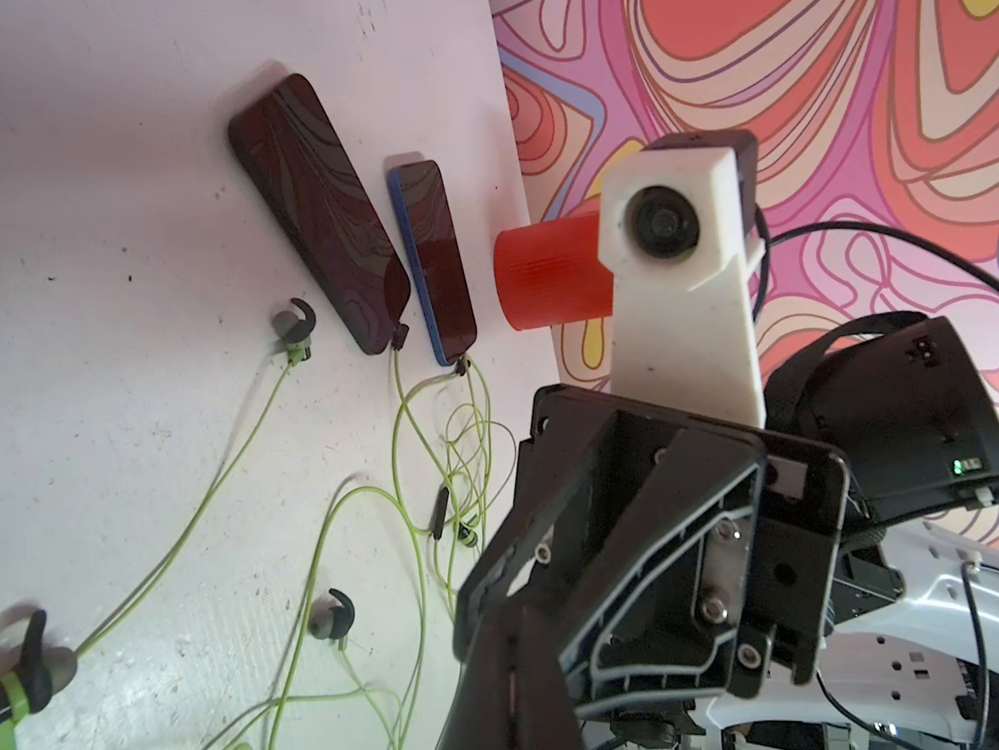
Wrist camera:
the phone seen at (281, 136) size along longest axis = 14.3 cm
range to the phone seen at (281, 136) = 27.8 cm
